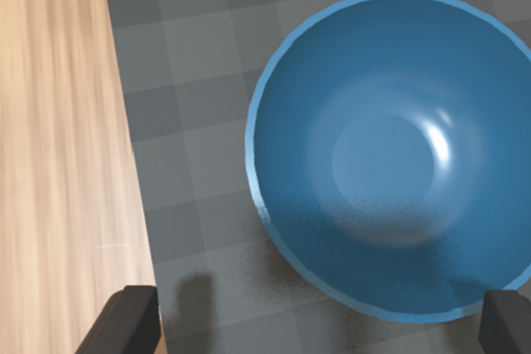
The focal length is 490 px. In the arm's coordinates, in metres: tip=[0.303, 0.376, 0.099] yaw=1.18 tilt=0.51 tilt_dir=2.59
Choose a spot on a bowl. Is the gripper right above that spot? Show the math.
Bowl: pixel (409, 156)
Where the gripper would land: (300, 288)
Gap right in the image ~ 0.050 m
Gap up in the image ~ 0.060 m
Image right, in the arm's axes = (cos(yaw), sin(yaw)) = (cos(1.18), sin(1.18)) = (0.381, 0.925)
Image up, in the arm's axes = (-sin(yaw), cos(yaw)) = (-0.925, 0.381)
Move = gap right * image right + gap up * image up = 0.050 * (0.381, 0.925) + 0.060 * (-0.925, 0.381) = (-0.036, 0.069) m
Target = tip + move = (0.303, 0.376) + (-0.036, 0.069) = (0.267, 0.445) m
Distance to move = sqrt((-0.036)**2 + 0.069**2) = 0.078 m
Lined up (within 0.02 m)? 0.078 >= 0.02, so no
